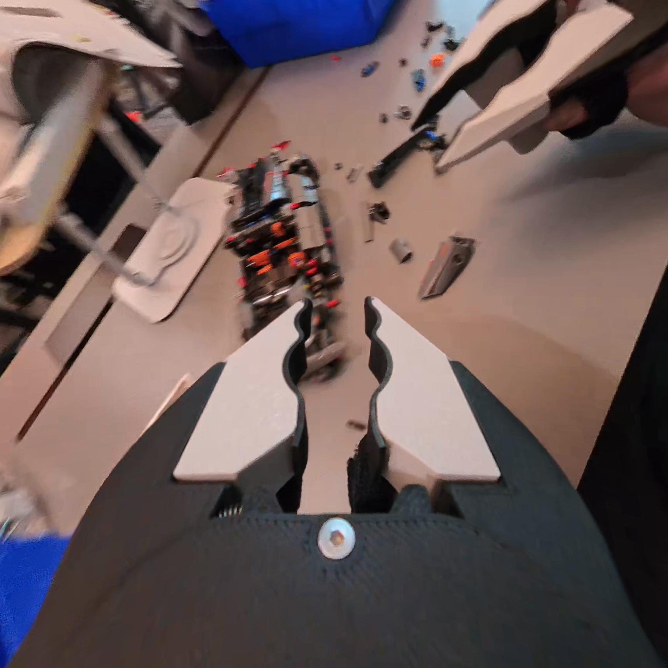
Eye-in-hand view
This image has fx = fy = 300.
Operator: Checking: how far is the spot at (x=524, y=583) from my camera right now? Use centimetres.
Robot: Approximately 4.4 centimetres.
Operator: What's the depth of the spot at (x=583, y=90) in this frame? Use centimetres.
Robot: Approximately 16.4 centimetres.
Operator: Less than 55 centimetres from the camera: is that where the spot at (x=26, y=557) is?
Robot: Yes.
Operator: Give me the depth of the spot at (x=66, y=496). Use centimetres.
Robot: Approximately 36.2 centimetres.
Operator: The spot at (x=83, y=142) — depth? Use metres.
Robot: Approximately 0.308 metres.
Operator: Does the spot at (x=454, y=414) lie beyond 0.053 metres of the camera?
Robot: Yes.
